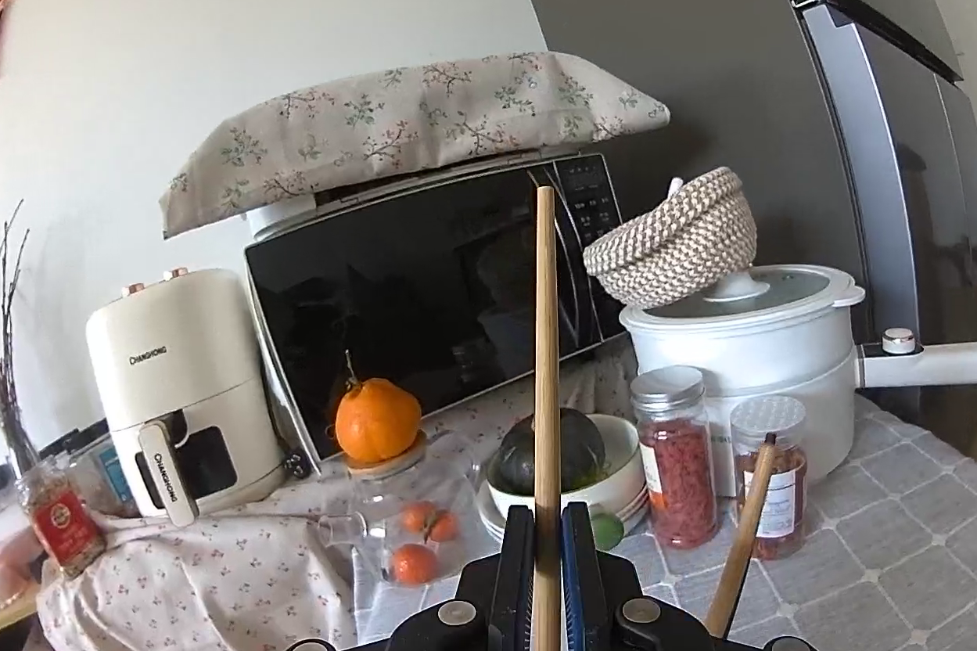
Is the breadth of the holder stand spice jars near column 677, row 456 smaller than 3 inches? yep
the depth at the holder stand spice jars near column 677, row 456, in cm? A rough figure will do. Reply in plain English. Seen from the camera, the holder stand spice jars near column 677, row 456 lies at a depth of 35 centimeters.
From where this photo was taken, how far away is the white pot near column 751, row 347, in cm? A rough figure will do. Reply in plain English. From the viewpoint of this photo, the white pot near column 751, row 347 is 35 centimeters away.
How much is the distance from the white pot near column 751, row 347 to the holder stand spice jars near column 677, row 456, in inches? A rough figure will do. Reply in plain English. The distance from the white pot near column 751, row 347 to the holder stand spice jars near column 677, row 456 is 4 inches.
